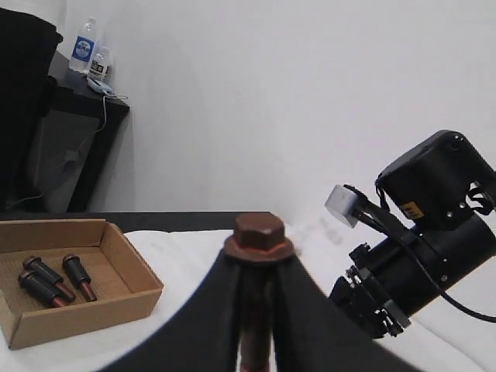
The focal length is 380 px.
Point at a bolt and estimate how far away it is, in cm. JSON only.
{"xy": [257, 230], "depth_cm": 9.8}
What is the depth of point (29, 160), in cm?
185.5
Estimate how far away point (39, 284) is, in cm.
41.3
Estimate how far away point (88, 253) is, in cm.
51.7
